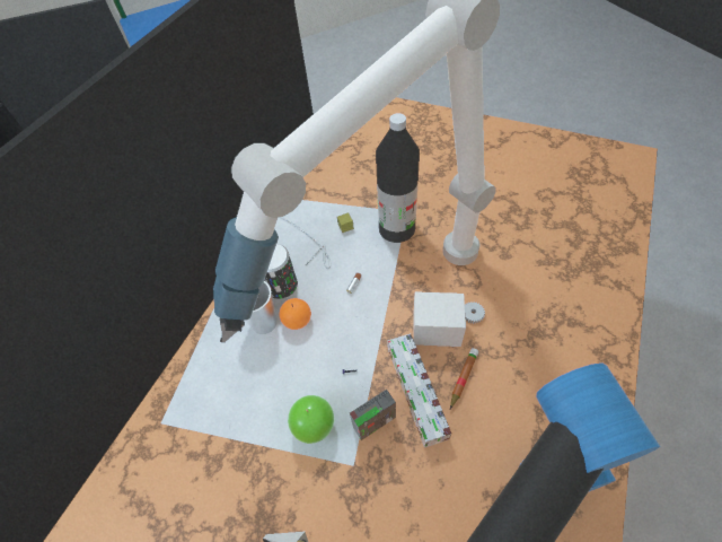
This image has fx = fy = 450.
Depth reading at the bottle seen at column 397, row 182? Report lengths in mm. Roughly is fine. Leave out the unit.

902

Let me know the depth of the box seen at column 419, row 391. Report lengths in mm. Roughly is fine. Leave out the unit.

809

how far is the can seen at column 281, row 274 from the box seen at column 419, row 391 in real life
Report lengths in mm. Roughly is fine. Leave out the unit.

356

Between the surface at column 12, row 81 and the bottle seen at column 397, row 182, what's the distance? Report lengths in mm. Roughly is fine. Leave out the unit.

1379

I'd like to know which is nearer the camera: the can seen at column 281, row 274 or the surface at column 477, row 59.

surface at column 477, row 59

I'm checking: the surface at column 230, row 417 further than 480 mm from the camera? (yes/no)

yes

